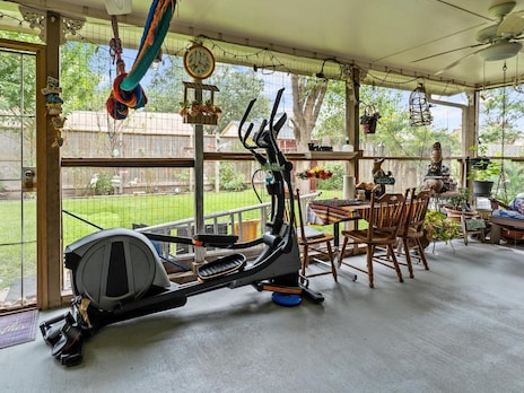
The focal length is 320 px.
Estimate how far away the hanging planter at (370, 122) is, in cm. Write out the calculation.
Edge pixels: (370, 113), (370, 134)
Actual span ≈ 28.8 cm
Span in the image = 134 - 113 = 21 px
Depth = focal length * actual span / span in the image = 320 * 28.8 / 21 = 438.9 cm
